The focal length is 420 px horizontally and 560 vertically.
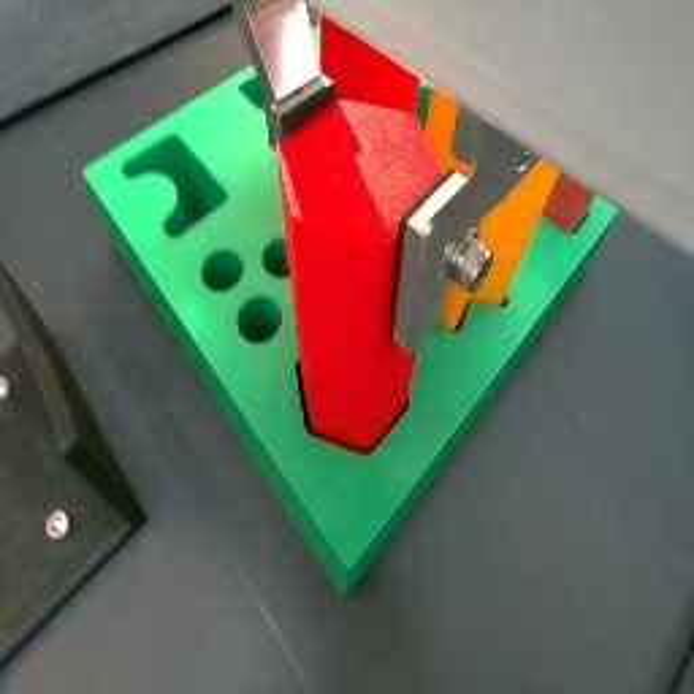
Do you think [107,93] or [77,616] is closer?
[77,616]

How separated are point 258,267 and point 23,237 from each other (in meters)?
0.19

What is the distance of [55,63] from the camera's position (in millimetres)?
348

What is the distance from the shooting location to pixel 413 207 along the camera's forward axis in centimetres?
11.9

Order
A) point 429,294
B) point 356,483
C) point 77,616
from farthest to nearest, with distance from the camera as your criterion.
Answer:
1. point 77,616
2. point 356,483
3. point 429,294

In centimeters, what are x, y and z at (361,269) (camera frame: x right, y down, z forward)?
(0.7, -1.7, 12.5)

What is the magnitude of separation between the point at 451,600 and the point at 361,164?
0.16 metres

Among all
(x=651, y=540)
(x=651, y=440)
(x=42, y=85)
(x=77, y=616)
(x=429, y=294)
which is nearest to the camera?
(x=429, y=294)

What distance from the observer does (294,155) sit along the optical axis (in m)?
0.14

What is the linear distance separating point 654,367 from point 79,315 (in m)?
0.36

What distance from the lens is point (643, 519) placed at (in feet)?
0.74

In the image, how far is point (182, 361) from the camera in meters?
0.25

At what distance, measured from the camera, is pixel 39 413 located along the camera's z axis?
0.753 ft

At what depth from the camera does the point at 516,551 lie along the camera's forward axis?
215 millimetres

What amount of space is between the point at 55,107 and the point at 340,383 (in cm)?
34.2

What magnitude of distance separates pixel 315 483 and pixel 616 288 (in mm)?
242

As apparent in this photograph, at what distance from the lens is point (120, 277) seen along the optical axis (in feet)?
0.91

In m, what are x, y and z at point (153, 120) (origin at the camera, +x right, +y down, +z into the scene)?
(-0.154, -0.140, 0.347)

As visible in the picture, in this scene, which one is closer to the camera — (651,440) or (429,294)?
(429,294)

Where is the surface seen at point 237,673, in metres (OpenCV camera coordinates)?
(-0.046, 0.111, 0.189)

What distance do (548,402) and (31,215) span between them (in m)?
0.36

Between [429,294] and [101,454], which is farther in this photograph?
[101,454]

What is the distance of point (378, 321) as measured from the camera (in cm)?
13.7
